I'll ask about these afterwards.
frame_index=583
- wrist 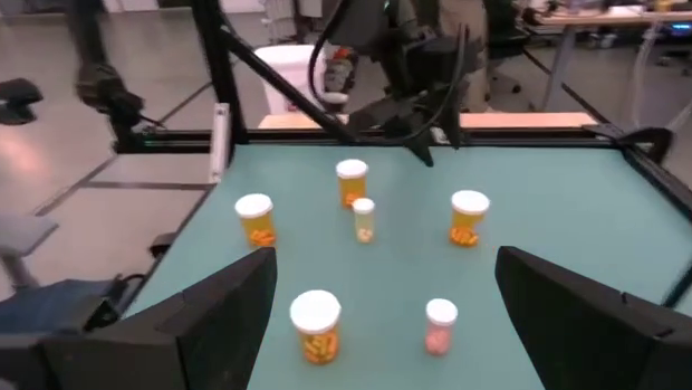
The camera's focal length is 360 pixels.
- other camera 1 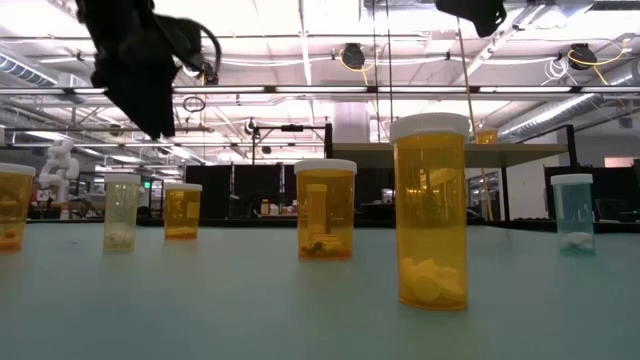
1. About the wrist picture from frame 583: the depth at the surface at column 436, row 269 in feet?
1.5 feet.
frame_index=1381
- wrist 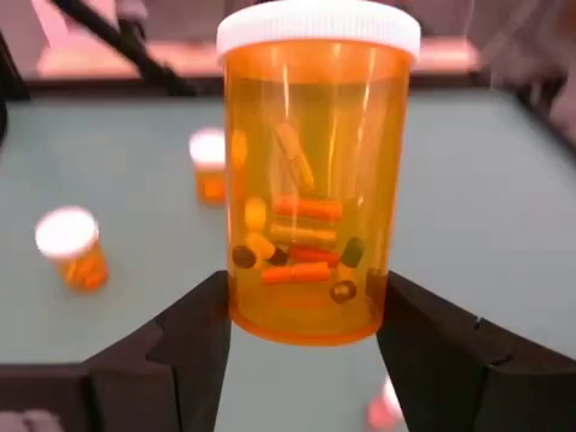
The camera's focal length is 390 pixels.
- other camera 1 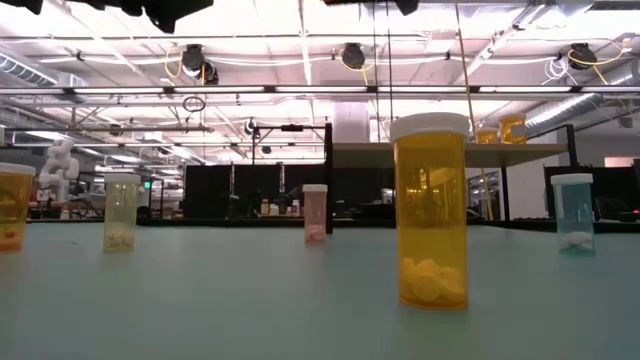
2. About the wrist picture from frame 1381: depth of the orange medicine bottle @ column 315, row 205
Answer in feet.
0.3 feet.
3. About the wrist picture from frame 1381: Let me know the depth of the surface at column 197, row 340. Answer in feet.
0.2 feet.
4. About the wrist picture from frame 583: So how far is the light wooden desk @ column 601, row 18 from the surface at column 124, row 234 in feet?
9.3 feet.
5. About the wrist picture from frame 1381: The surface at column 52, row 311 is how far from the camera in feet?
1.0 feet.
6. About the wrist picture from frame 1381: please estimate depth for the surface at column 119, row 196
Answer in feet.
1.3 feet.
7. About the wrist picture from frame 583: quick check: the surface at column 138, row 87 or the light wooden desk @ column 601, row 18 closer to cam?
The light wooden desk @ column 601, row 18.
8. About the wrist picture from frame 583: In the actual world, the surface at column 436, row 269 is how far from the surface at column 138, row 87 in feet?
13.0 feet.
